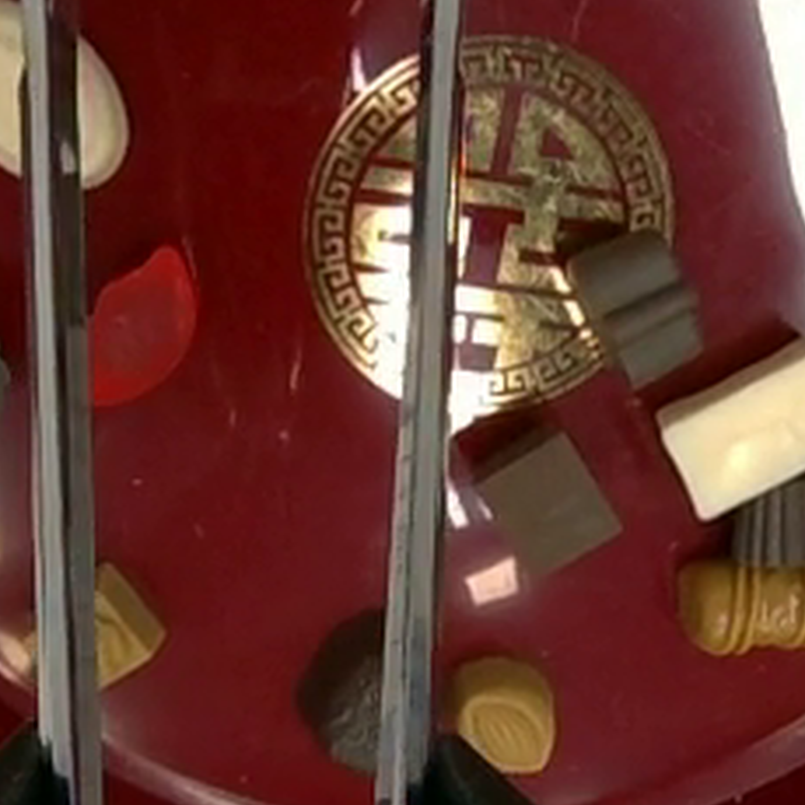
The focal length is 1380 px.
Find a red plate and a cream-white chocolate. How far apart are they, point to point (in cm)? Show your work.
Red plate: pixel (719, 1), depth ~ 24.4 cm
Cream-white chocolate: pixel (789, 418), depth ~ 25.8 cm
Difference across the image ~ 7.5 cm
Depth difference = 25.8 - 24.4 = 1.4 cm
Distance = sqrt(difference across the image**2 + depth difference**2) = sqrt(7.5**2 + 1.4**2) = 7.6 cm
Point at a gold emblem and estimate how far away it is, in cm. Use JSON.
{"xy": [561, 148], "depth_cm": 25.4}
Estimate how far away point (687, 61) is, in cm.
24.8
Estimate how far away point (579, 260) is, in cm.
24.8
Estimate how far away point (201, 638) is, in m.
0.293
